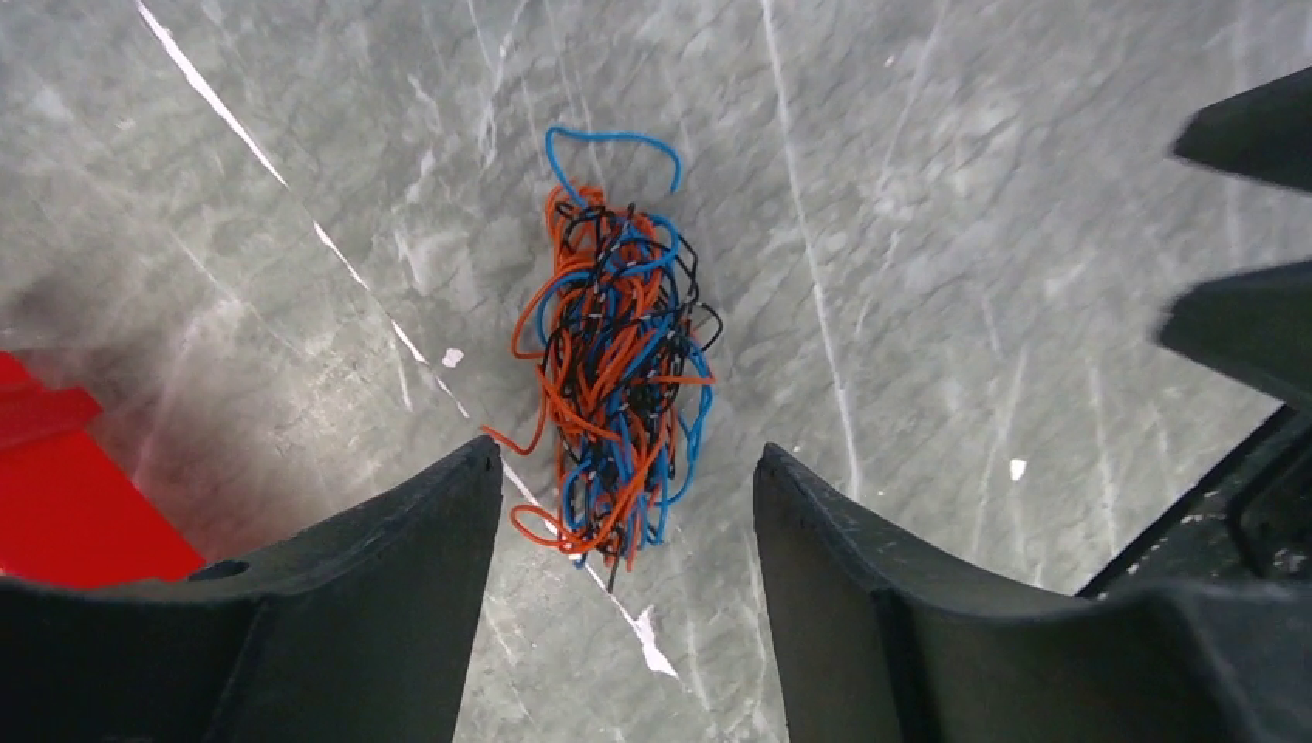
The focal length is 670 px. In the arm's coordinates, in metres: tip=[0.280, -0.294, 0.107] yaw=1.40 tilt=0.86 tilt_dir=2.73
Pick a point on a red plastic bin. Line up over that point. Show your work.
Red plastic bin: pixel (88, 537)
Where the gripper would land: (584, 420)
Gap right in the picture ≈ -0.129 m
Gap up in the picture ≈ -0.026 m
Picture right, in the arm's axes = (cos(yaw), sin(yaw)) = (cos(1.40), sin(1.40)) = (0.170, 0.985)
Picture up, in the arm's axes = (-sin(yaw), cos(yaw)) = (-0.985, 0.170)
Move = gap right × picture right + gap up × picture up = -0.129 × (0.170, 0.985) + (-0.026) × (-0.985, 0.170) = (0.004, -0.131) m
Goal = tip + move = (0.280, -0.294) + (0.004, -0.131) = (0.284, -0.425) m
Distance to move = √(0.004² + (-0.131)²) = 0.131 m
Lined up already (within 0.02 m)? 0.131 ≥ 0.02, so no
